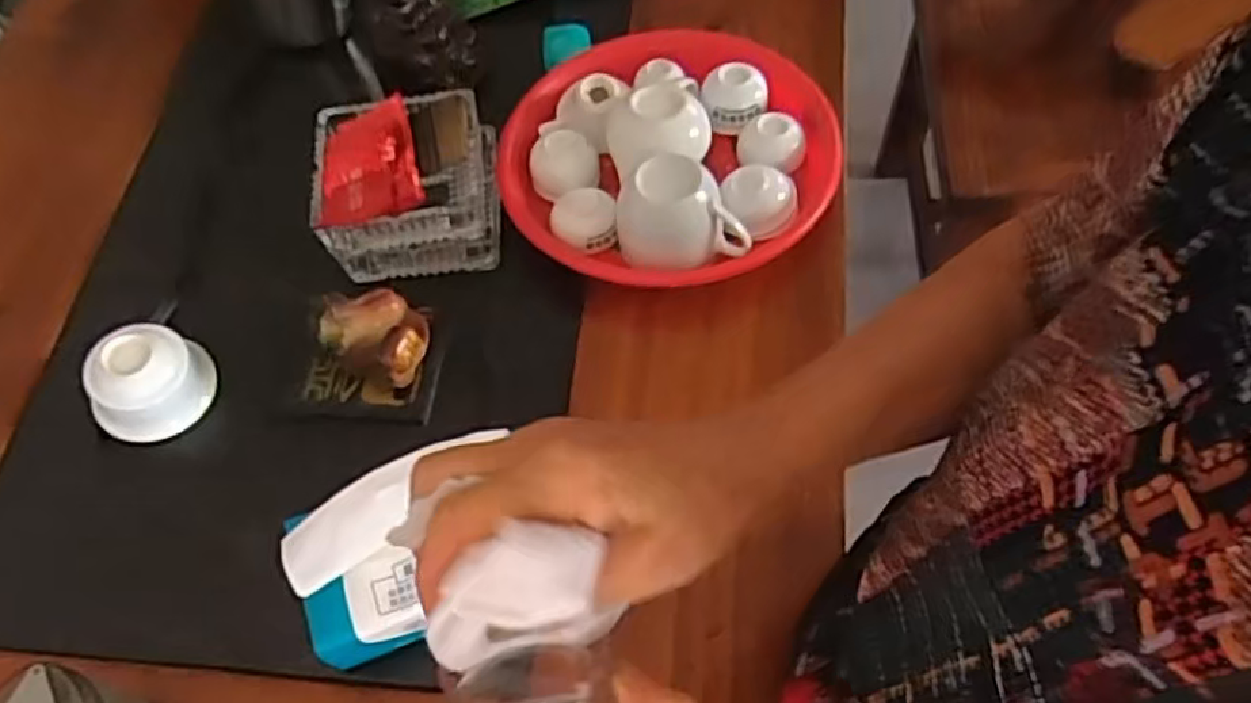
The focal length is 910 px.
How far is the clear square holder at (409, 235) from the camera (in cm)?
67.5
